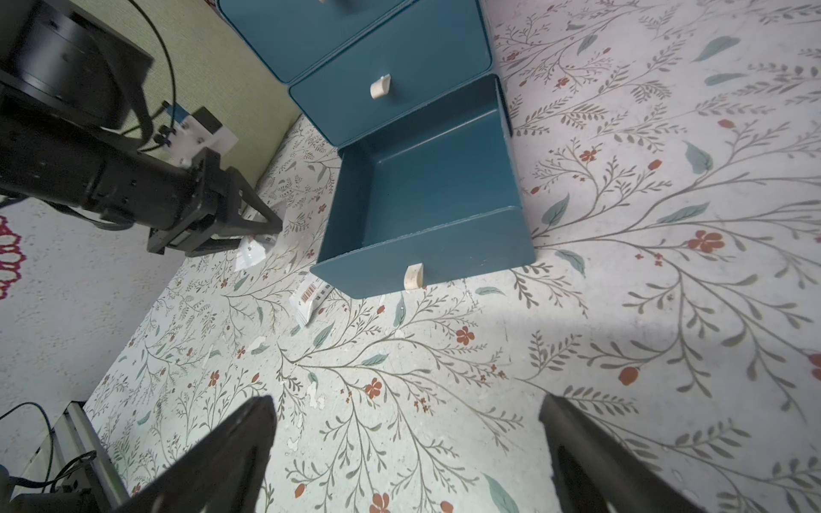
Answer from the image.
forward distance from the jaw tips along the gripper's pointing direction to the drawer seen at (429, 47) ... 22.6 centimeters.
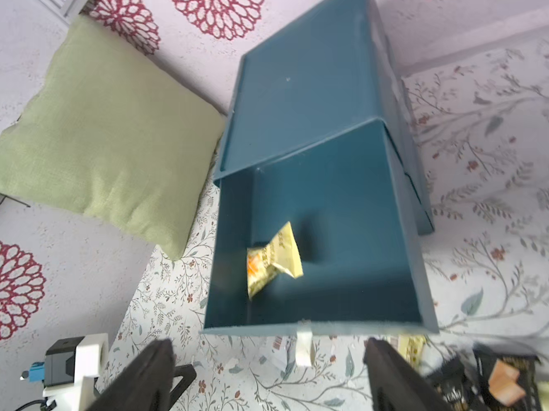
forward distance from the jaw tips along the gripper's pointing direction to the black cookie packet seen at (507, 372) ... 10.1 centimeters.
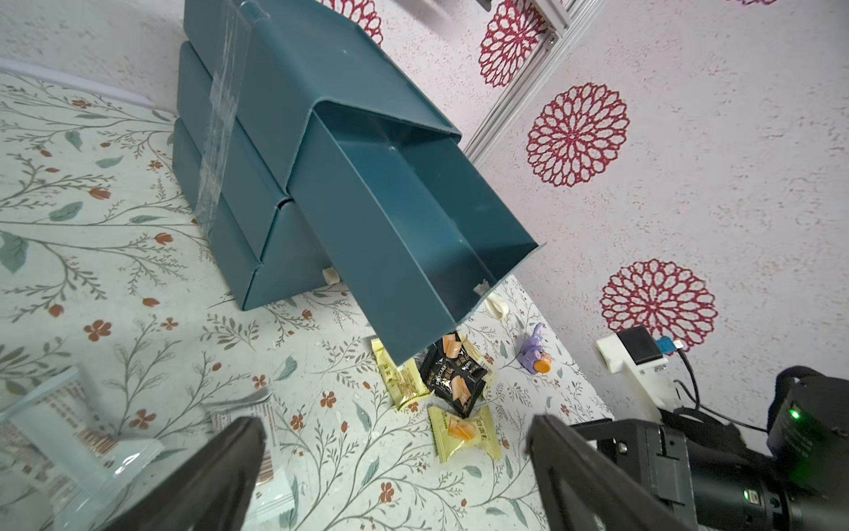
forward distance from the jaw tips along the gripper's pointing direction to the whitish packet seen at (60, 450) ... 4.6 centimeters.
